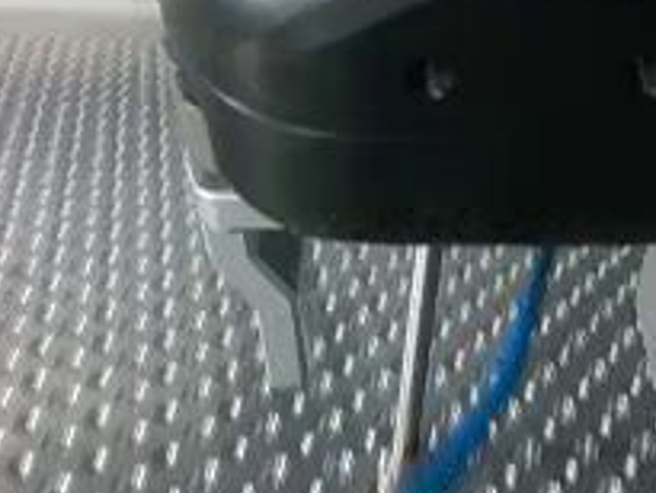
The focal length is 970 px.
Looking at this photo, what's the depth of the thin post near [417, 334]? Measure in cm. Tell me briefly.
The thin post near [417, 334] sits about 26.8 centimetres away.
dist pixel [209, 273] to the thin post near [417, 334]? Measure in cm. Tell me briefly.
I get 13.6 centimetres.
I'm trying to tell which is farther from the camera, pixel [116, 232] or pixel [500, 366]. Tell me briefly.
Pixel [116, 232] is further.
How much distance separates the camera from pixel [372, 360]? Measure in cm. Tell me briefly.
Approximately 33.9 centimetres.
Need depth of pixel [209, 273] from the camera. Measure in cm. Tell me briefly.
About 38.4 centimetres from the camera.
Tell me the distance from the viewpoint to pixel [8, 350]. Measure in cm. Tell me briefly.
That's 33.2 centimetres.
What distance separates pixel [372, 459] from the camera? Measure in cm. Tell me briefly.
Depth: 29.3 centimetres.
